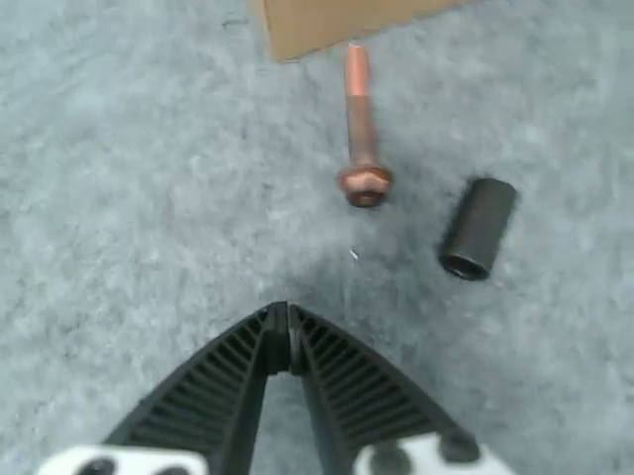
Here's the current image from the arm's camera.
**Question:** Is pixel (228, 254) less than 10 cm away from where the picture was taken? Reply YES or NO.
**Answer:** NO

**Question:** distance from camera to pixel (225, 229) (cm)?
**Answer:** I'd estimate 17.4 cm.

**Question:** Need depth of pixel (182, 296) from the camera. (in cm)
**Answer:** Maybe 16.5 cm.

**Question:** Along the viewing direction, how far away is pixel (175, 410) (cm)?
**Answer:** It's roughly 8.8 cm from the lens.

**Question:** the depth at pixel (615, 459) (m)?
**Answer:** Roughly 0.147 m from the viewpoint.

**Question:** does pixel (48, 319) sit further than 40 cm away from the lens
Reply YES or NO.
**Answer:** NO

